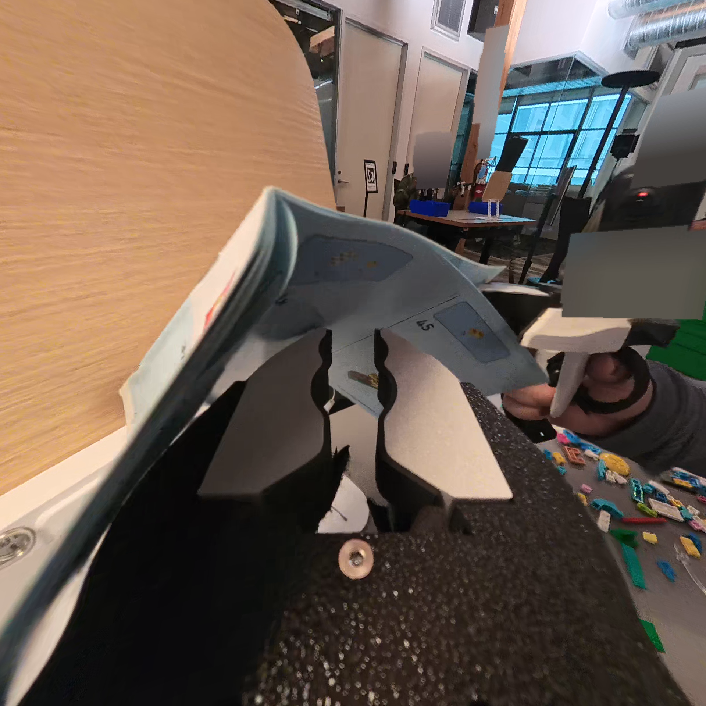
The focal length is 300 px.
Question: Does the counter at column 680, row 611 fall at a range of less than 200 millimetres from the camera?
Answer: No.

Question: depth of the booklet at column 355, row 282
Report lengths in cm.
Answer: 12.0 centimetres.

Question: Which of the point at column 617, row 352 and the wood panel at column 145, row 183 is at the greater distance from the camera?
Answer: The point at column 617, row 352.

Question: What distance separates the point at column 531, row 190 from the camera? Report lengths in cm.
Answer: 485.9 centimetres.

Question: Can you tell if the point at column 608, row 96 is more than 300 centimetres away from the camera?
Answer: Yes.

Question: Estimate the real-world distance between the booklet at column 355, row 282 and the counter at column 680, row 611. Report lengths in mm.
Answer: 375 millimetres.

